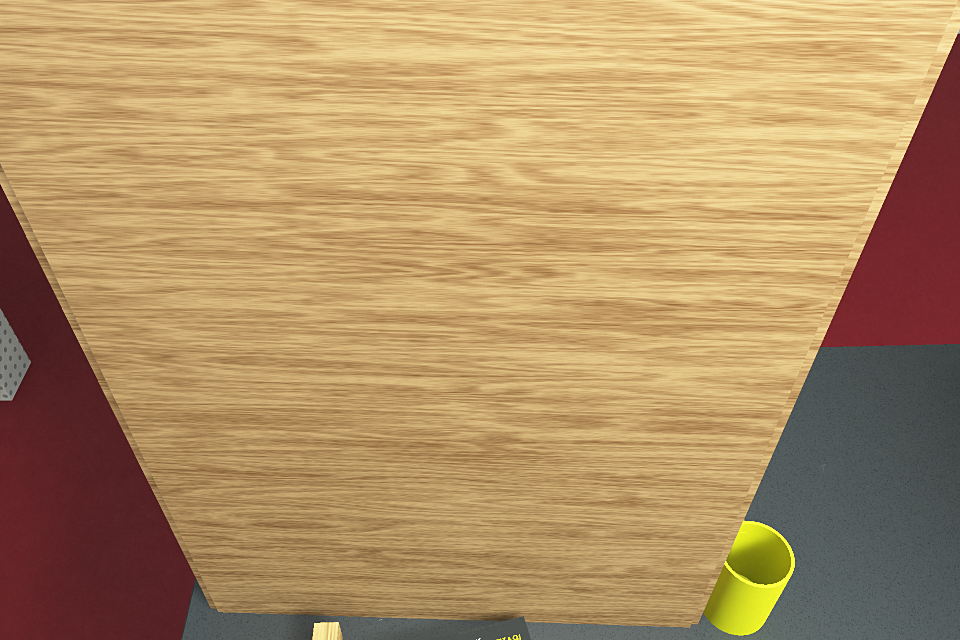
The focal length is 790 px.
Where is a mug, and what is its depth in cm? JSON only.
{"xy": [756, 565], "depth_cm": 80.7}
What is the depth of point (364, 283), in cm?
48.6
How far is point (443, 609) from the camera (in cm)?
78.4
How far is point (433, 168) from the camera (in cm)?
42.6
